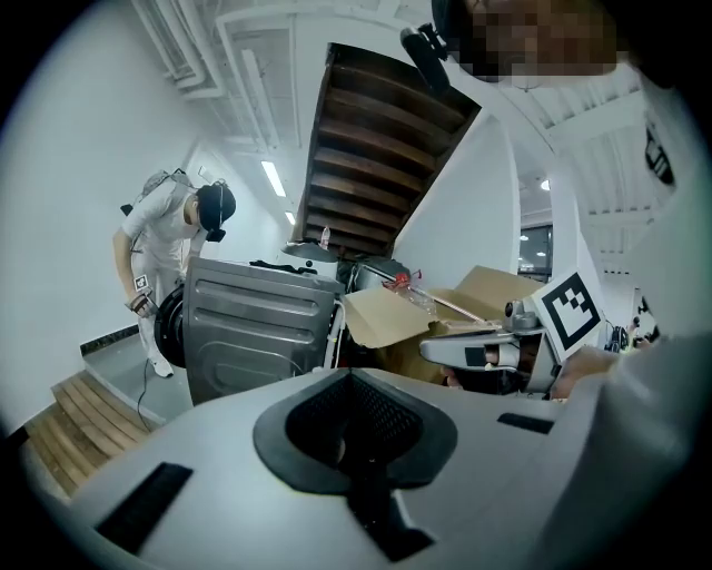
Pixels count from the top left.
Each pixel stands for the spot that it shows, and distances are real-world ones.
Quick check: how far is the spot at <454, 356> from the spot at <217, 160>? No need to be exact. 3.01 meters
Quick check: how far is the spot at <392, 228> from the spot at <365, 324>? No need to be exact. 1.95 meters
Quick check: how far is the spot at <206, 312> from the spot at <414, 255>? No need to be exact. 2.06 meters
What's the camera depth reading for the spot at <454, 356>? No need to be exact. 0.14 meters
